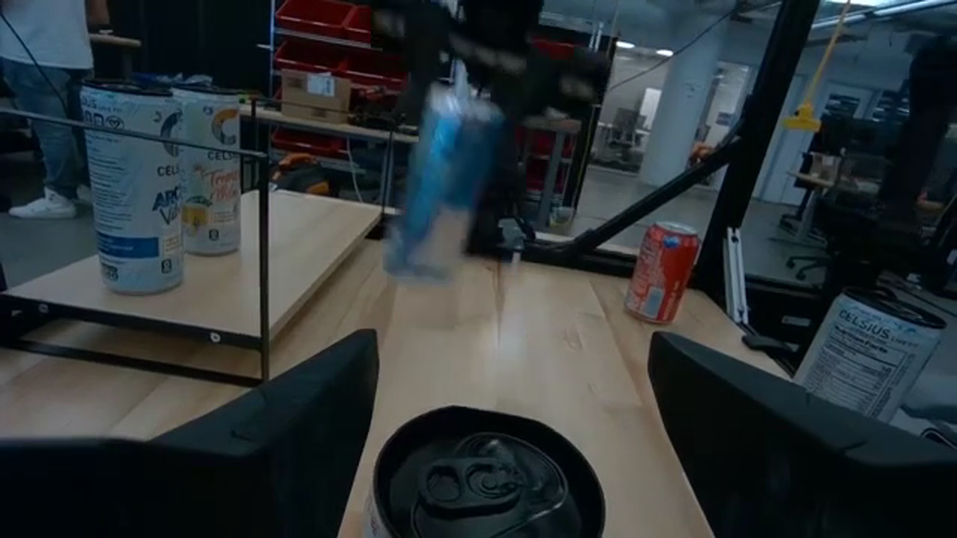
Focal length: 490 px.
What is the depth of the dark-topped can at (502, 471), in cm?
12.0
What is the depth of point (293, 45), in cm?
336.9
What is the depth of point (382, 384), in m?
0.401
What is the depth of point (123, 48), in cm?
333.6
